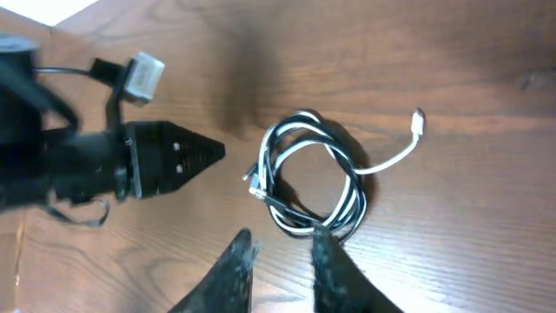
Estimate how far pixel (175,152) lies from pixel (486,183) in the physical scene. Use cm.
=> My estimate is 27.3 cm.
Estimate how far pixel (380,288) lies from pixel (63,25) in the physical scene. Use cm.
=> My estimate is 97.5 cm.
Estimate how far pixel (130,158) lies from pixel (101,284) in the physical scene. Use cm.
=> My estimate is 44.6 cm.
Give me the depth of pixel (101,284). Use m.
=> The camera is 0.546 m from pixel (101,284).
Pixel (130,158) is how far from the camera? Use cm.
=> Around 24.4 cm.
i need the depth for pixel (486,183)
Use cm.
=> It's 23.6 cm away.
